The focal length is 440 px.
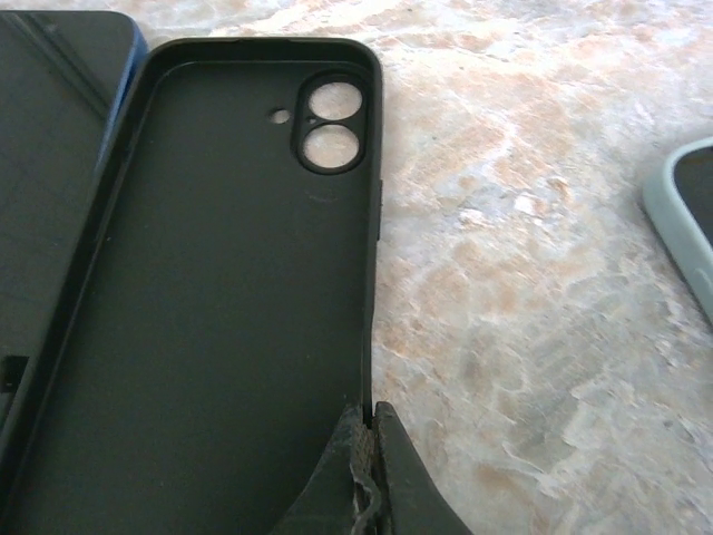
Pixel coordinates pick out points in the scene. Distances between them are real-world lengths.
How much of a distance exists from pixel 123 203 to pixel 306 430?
0.082m

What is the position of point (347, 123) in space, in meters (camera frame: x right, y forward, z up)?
(-0.004, 0.134, 0.044)

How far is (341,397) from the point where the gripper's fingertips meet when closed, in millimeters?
11

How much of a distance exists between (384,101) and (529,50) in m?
0.055

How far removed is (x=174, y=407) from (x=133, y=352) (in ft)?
0.059

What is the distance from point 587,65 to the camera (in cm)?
14.5

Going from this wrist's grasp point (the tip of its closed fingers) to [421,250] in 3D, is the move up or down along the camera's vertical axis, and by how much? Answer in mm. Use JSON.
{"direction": "up", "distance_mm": 40}

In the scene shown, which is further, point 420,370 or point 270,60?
point 270,60

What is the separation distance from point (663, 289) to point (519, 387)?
0.159 feet

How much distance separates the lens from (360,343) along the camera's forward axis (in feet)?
0.354

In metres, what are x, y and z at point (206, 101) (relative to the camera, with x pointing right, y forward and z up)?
(-0.048, 0.136, 0.052)

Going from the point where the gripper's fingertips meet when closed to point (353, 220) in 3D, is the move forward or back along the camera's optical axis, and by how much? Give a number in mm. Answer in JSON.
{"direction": "forward", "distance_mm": 25}

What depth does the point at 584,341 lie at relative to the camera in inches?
4.28

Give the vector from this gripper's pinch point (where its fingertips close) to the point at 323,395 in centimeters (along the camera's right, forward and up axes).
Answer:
(-1.1, 0.9, 0.5)

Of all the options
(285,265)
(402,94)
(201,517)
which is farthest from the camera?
(402,94)

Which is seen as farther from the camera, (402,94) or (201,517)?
(402,94)

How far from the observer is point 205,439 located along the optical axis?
100 millimetres

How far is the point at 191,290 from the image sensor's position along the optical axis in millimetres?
114

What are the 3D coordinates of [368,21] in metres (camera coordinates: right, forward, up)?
(0.003, 0.153, 0.087)

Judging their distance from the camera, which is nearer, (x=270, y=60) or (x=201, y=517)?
(x=201, y=517)

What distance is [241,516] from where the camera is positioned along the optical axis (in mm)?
95

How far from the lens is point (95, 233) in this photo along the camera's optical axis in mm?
118

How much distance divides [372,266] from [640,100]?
0.345ft

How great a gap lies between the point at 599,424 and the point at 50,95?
0.175 meters

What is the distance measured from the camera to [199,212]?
0.122m

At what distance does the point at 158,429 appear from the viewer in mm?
101

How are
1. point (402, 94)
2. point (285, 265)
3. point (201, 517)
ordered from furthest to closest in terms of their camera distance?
point (402, 94) → point (285, 265) → point (201, 517)
